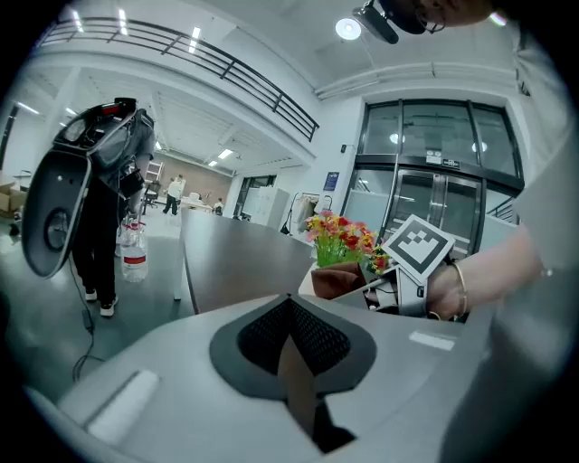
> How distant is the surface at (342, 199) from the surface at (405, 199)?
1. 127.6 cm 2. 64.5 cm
1
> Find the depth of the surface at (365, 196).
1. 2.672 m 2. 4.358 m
1
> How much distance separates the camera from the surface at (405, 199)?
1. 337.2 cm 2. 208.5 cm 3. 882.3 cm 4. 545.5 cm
2
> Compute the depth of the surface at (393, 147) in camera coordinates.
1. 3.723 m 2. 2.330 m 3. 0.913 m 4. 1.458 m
2
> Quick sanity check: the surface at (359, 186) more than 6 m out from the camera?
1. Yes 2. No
2
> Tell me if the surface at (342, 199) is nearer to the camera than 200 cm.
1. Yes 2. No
2
